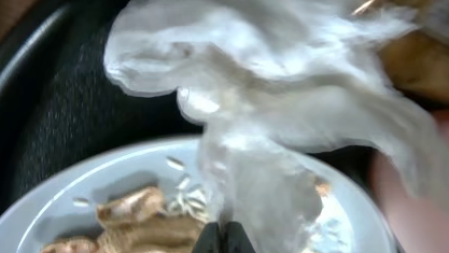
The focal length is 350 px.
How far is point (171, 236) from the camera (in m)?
0.147
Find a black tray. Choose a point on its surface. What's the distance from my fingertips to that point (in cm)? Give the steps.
Where the fingertips would meet: pixel (223, 241), depth ≈ 9.5 cm
Black tray: pixel (45, 114), depth ≈ 13.1 cm
Forward = object depth - fingertip depth = 13.1 - 9.5 = 3.6 cm
Right of the fingertips ≈ -6.7 cm
Down from the fingertips ≈ -3.5 cm
Distance = sqrt(forward^2 + right^2 + down^2) = sqrt(3.6^2 + (-6.7)^2 + (-3.5)^2) = 8.4 cm
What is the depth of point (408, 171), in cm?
13.2
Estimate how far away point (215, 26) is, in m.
0.114
